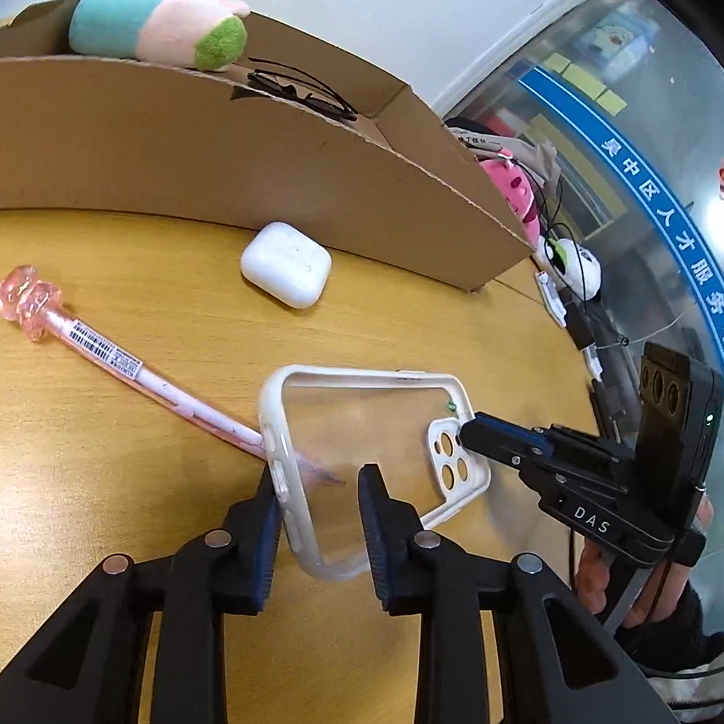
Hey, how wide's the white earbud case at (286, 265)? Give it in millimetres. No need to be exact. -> 43
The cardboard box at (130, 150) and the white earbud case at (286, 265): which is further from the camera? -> white earbud case
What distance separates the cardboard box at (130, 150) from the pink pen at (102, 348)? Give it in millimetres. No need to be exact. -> 82
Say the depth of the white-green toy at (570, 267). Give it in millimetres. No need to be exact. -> 539
